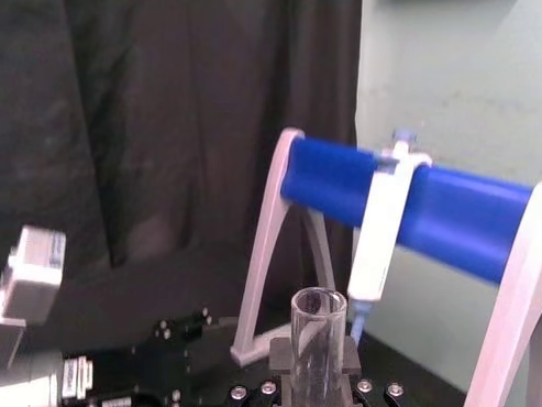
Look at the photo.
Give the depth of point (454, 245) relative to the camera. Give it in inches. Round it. 13 inches from the camera.
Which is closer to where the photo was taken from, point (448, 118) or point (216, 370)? Point (216, 370), it seems.
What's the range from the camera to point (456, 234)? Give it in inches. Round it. 13 inches.
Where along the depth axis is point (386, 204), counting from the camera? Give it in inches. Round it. Depth: 13 inches.
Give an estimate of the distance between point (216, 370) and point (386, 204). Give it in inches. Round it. It comes to 12 inches.
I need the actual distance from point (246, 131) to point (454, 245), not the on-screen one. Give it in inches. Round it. 22 inches
